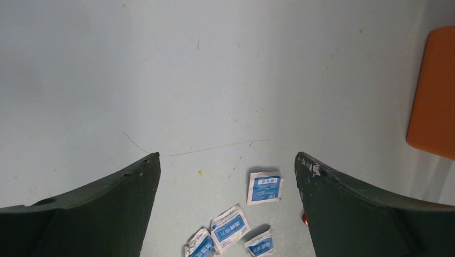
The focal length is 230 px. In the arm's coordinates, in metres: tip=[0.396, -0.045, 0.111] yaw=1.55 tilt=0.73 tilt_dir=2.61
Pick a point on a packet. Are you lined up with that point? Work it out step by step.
Packet: pixel (229, 226)
Spot straight below the gripper: (187, 125)
Error right in the picture ~ 0.049 m
Error up in the picture ~ -0.138 m
Picture right, in the arm's axes = (cos(yaw), sin(yaw)) = (cos(1.55), sin(1.55)) = (0.021, 1.000)
Picture up, in the arm's axes = (-sin(yaw), cos(yaw)) = (-1.000, 0.021)
Move = error right * picture right + error up * picture up = 0.049 * (0.021, 1.000) + (-0.138) * (-1.000, 0.021) = (0.139, 0.046) m
Target = tip + move = (0.396, -0.045) + (0.139, 0.046) = (0.535, 0.001) m
Length of the move = sqrt(0.139**2 + 0.046**2) = 0.146 m
Lined up (within 0.02 m)? 0.146 >= 0.02, so no
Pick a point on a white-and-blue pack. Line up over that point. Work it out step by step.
White-and-blue pack: pixel (266, 181)
Spot straight below the gripper: (187, 125)
Error right in the picture ~ 0.099 m
Error up in the picture ~ -0.083 m
Picture right, in the arm's axes = (cos(yaw), sin(yaw)) = (cos(1.55), sin(1.55)) = (0.021, 1.000)
Picture up, in the arm's axes = (-sin(yaw), cos(yaw)) = (-1.000, 0.021)
Move = error right * picture right + error up * picture up = 0.099 * (0.021, 1.000) + (-0.083) * (-1.000, 0.021) = (0.085, 0.097) m
Target = tip + move = (0.396, -0.045) + (0.085, 0.097) = (0.481, 0.052) m
Length of the move = sqrt(0.085**2 + 0.097**2) = 0.129 m
Lined up already (within 0.02 m)? 0.129 >= 0.02, so no
